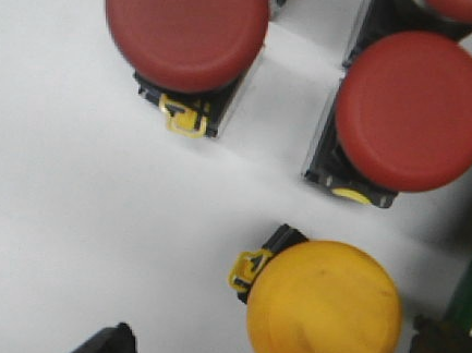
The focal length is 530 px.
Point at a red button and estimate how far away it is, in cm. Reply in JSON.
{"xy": [413, 119], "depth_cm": 13.0}
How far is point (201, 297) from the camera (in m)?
0.203
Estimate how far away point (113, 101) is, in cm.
19.8
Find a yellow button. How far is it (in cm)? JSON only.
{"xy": [323, 304], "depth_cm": 12.9}
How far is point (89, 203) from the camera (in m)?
0.198
